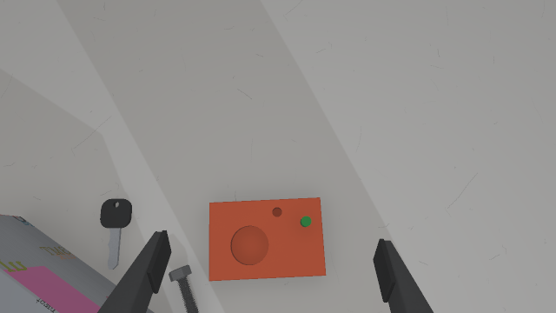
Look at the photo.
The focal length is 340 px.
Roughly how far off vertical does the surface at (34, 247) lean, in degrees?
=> 0°.
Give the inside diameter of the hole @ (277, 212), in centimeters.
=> 0.7 cm.
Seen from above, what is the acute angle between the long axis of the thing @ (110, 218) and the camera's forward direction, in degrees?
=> 0°.
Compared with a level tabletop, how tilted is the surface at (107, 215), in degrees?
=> 0°.
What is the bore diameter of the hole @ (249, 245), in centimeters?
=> 2.5 cm.
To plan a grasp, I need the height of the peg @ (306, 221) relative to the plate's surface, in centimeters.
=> 1.2 cm.
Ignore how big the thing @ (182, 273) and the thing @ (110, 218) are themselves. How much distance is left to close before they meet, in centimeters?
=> 3.7 cm.
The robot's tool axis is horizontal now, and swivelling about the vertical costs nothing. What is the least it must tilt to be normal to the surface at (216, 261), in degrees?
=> 90°.
